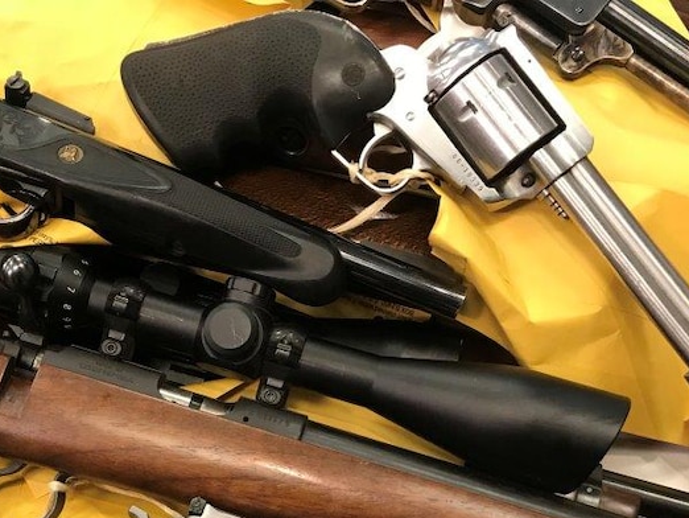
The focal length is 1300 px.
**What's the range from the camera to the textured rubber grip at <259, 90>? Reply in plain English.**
Roughly 512 mm.

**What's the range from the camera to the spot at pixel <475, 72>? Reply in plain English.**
Roughly 491 mm.

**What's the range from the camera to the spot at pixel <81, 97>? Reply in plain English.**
Roughly 555 mm.

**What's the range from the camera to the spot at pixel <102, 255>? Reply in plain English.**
Roughly 541 mm.

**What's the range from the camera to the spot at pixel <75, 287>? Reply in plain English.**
Roughly 512 mm.

